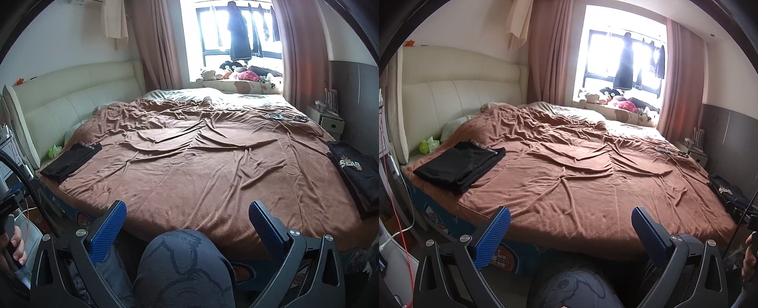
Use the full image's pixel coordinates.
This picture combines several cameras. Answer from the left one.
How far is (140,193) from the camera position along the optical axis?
31.1cm

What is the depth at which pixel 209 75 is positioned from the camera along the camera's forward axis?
64.52 inches

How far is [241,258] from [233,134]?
0.40m

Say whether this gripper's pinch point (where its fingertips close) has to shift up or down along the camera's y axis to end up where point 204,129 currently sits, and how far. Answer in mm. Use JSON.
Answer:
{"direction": "up", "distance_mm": 155}

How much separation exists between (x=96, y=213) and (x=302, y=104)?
1983 millimetres

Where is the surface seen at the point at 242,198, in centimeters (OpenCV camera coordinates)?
(10.9, 7.5, 27.2)

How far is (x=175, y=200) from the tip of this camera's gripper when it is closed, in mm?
162

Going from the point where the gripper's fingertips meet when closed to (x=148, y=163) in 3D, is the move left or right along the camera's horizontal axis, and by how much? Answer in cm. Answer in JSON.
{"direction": "left", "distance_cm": 10.7}

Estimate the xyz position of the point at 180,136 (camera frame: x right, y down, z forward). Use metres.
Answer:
(-0.025, -0.086, 0.551)

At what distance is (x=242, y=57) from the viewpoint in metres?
1.62

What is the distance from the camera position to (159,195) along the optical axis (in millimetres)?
299

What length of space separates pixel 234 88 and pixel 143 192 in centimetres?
171.6

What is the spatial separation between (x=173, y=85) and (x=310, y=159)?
1.87 m

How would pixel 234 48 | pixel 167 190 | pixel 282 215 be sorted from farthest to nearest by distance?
pixel 234 48, pixel 167 190, pixel 282 215

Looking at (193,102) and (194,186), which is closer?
(194,186)

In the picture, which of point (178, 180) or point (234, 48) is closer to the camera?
point (178, 180)

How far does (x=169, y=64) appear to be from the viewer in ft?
5.46

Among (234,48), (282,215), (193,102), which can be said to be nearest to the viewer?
(282,215)

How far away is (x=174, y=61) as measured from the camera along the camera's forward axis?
1664mm

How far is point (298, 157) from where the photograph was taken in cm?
34.8

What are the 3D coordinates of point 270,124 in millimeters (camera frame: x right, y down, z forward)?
(351, -147, 542)

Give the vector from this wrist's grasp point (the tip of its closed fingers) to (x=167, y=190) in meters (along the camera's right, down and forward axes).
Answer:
(-0.042, 0.028, 0.183)

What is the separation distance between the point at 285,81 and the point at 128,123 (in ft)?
5.37

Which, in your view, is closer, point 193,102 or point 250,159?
point 250,159

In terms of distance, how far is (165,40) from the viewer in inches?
58.12

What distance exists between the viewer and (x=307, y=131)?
17.85 inches

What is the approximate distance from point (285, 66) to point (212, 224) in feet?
5.85
